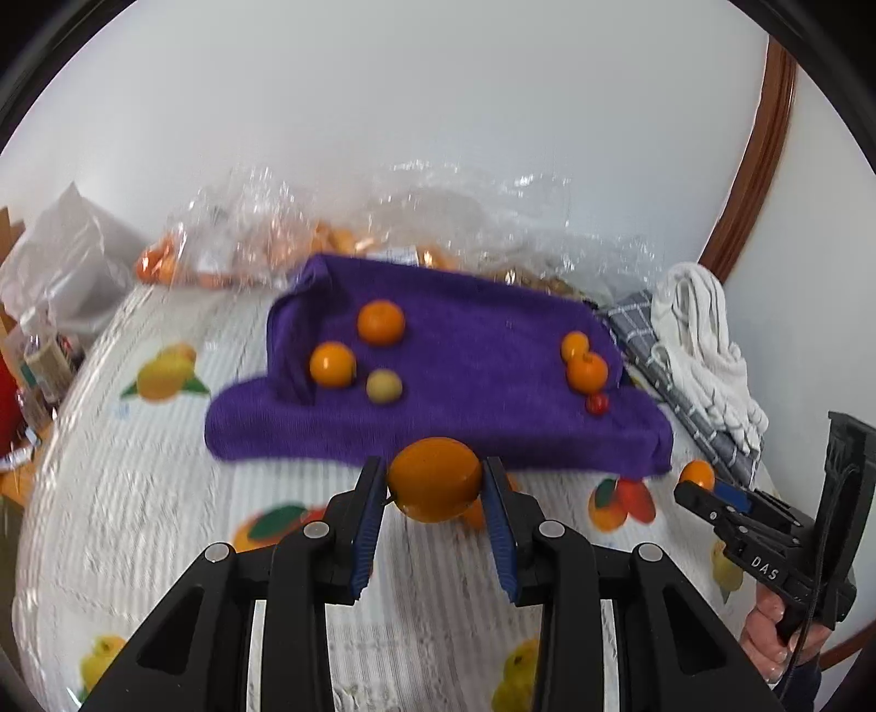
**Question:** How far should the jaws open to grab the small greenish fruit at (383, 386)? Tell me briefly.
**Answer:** Just about 0.027 m.

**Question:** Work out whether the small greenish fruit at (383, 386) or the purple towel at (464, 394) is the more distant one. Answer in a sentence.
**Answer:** The purple towel sits farther back.

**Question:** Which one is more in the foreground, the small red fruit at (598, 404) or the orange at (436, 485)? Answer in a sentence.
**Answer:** The orange is closer to the camera.

